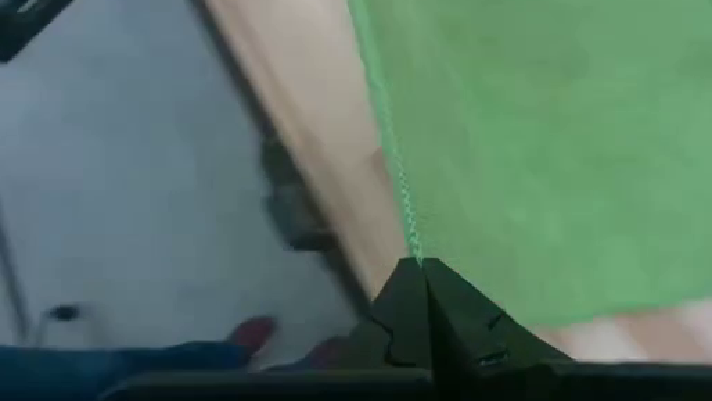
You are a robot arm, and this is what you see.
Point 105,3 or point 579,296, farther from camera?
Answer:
point 105,3
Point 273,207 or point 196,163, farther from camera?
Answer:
point 196,163
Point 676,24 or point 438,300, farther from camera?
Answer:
point 676,24
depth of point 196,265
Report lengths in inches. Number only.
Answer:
53
